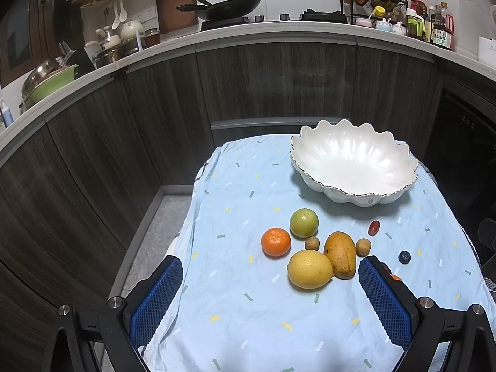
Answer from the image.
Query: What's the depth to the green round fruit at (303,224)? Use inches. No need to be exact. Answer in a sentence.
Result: Along the camera's viewing axis, the green round fruit at (303,224) is 13 inches out.
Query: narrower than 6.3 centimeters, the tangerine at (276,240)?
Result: Yes.
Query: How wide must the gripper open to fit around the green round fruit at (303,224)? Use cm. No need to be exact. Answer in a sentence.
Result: To grasp the green round fruit at (303,224), the gripper must open about 5 centimeters.
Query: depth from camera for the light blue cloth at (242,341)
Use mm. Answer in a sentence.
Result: The distance from the camera to the light blue cloth at (242,341) is 229 millimeters.
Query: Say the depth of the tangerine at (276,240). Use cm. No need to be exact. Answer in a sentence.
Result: The estimated depth of the tangerine at (276,240) from the camera is 31 centimeters.
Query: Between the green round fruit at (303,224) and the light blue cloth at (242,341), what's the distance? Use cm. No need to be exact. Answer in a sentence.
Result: The green round fruit at (303,224) and the light blue cloth at (242,341) are 20 centimeters apart.
